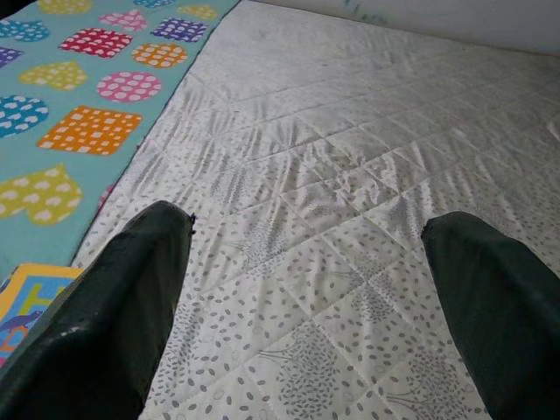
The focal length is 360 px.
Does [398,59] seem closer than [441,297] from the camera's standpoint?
No

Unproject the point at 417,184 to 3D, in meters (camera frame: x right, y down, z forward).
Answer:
(0.248, -0.043, 0.642)

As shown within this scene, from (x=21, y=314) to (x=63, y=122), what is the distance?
1.263ft

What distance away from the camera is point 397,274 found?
0.491 meters

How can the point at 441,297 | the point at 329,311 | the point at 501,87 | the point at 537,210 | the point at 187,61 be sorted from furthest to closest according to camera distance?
the point at 501,87 > the point at 187,61 > the point at 537,210 > the point at 329,311 > the point at 441,297

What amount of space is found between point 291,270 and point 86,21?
0.884 metres

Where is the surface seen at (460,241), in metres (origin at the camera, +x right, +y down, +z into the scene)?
(0.043, 0.008, 0.085)

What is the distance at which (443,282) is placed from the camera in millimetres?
94

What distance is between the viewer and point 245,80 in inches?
32.51

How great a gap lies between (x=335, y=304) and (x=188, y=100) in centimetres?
51.7

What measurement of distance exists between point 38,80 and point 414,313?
80.7cm

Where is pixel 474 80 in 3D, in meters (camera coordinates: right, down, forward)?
(0.563, -0.369, 1.029)

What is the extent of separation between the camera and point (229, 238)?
1.629ft

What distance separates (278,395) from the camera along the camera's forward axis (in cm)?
36.3

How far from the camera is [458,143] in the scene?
76.7 centimetres

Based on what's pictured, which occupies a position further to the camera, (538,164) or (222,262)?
(538,164)

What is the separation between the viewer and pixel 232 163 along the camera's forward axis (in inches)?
24.10

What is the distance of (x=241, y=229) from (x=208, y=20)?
803 millimetres

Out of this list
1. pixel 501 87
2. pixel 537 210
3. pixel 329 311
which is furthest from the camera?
pixel 501 87

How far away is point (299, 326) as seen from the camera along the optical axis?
0.419 m

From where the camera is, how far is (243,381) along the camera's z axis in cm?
36.9

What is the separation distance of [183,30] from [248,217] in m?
0.699

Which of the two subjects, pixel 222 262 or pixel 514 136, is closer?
pixel 222 262
